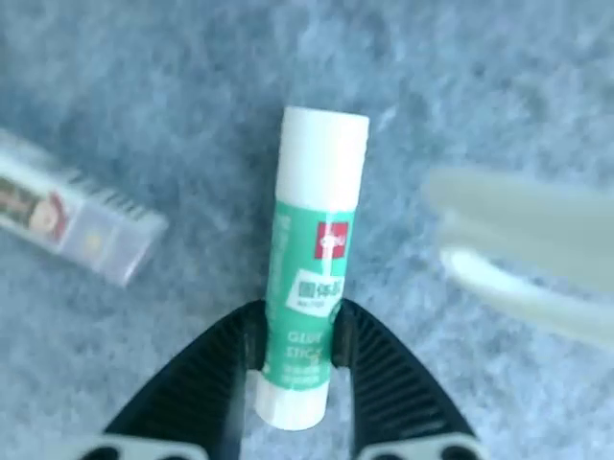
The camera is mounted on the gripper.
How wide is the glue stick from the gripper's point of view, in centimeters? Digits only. 1.9
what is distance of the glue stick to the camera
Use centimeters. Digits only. 10.1
